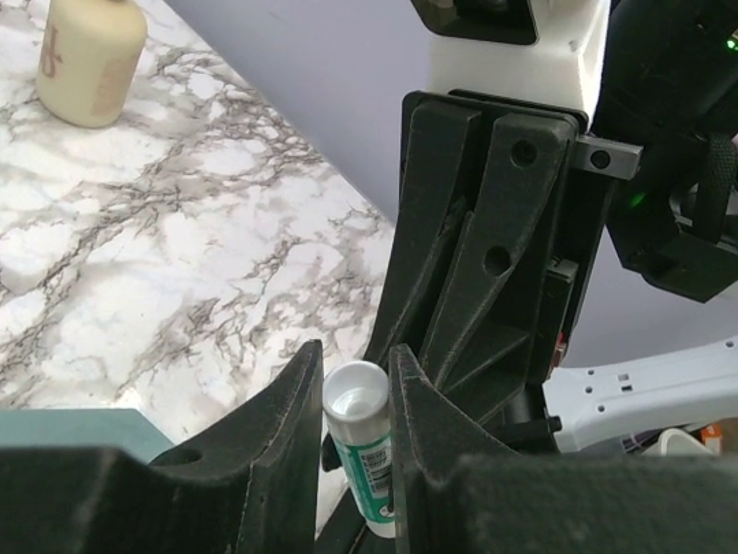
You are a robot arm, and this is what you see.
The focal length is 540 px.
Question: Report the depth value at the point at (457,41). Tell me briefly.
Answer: Along the camera's viewing axis, the point at (457,41) is 7.0 inches out.

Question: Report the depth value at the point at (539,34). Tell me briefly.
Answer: Along the camera's viewing axis, the point at (539,34) is 6.4 inches out.

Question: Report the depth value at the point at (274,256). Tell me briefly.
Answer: Along the camera's viewing axis, the point at (274,256) is 23.1 inches out.

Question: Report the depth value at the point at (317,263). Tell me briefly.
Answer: Along the camera's viewing axis, the point at (317,263) is 24.4 inches out.

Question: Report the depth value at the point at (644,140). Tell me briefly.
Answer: Along the camera's viewing axis, the point at (644,140) is 8.9 inches out.

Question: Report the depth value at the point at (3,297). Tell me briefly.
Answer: Along the camera's viewing axis, the point at (3,297) is 16.0 inches out.

